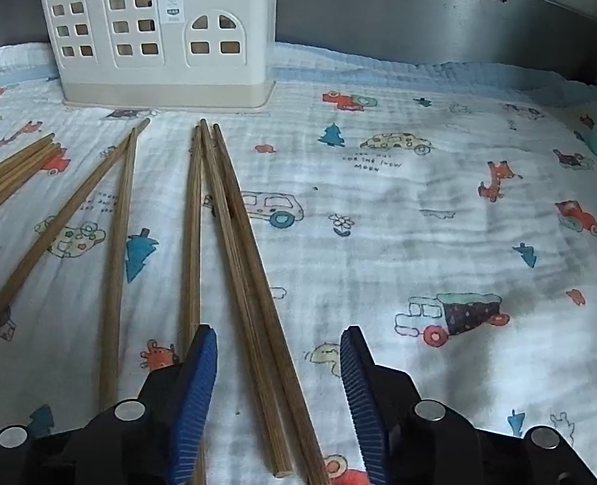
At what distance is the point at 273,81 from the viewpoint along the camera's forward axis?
0.327 metres

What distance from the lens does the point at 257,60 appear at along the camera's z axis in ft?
0.881

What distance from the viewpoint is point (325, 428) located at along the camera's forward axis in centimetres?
13.9

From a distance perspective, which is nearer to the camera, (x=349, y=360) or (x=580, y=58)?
(x=349, y=360)

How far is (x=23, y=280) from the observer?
17.0 centimetres

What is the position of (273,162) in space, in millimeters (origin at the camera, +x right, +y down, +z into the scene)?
(-15, -50, 248)

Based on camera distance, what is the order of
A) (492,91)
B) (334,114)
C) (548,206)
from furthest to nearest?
1. (492,91)
2. (334,114)
3. (548,206)

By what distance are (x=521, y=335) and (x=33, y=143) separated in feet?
1.116

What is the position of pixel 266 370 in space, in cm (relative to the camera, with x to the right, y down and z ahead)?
(-1.2, 5.0, 15.2)

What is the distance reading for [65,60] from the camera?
273 millimetres

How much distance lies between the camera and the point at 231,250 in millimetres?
191

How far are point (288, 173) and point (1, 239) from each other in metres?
0.182

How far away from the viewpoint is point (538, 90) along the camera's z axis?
380 mm

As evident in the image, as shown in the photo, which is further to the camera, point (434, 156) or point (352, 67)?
point (352, 67)

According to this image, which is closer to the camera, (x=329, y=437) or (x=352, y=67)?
(x=329, y=437)

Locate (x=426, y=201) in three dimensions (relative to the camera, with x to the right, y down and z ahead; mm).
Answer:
(76, -24, 230)

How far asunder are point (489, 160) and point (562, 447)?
0.245 metres

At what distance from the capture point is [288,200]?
0.739 feet

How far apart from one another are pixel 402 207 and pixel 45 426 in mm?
212

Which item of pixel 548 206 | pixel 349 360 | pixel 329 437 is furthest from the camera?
pixel 548 206

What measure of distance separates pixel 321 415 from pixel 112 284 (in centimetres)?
10.9

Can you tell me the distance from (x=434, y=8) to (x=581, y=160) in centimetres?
21.6

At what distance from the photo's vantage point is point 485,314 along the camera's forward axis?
6.88 inches
